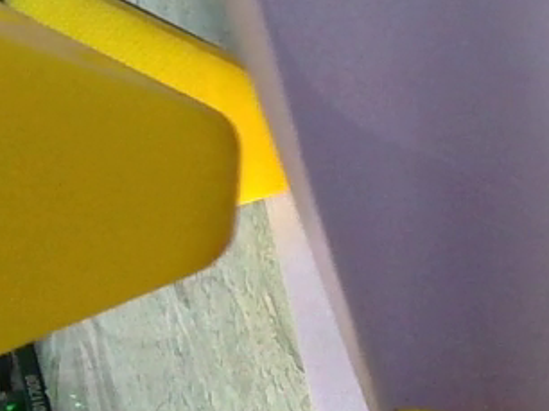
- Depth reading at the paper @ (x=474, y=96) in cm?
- around 9 centimeters
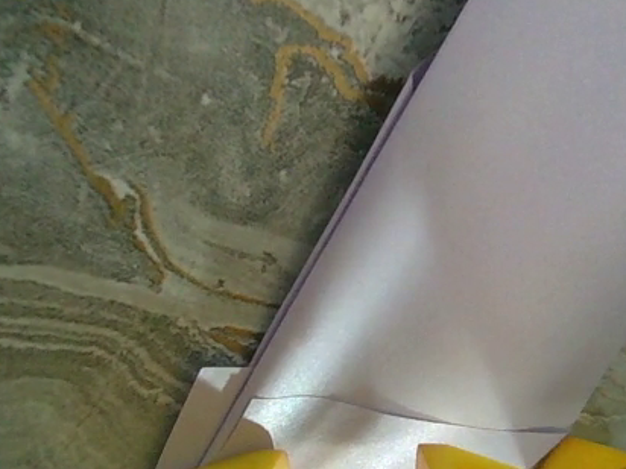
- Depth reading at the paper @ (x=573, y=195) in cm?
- around 10 centimeters
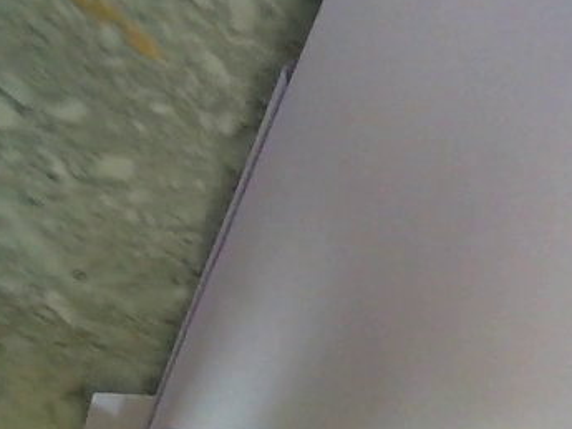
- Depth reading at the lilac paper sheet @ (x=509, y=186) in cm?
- around 10 centimeters
